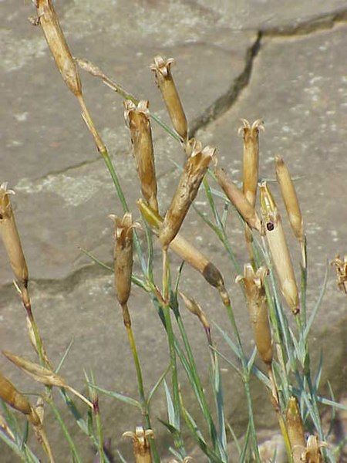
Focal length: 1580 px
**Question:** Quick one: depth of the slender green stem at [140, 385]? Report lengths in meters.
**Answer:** 0.425m

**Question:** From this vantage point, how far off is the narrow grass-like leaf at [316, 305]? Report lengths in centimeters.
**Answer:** 46.0cm

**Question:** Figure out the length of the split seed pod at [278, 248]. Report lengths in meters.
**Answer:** 0.037m

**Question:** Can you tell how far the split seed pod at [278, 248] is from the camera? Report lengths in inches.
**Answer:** 17.1in

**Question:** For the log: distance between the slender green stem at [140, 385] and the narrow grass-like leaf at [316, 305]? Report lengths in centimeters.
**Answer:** 6.4cm

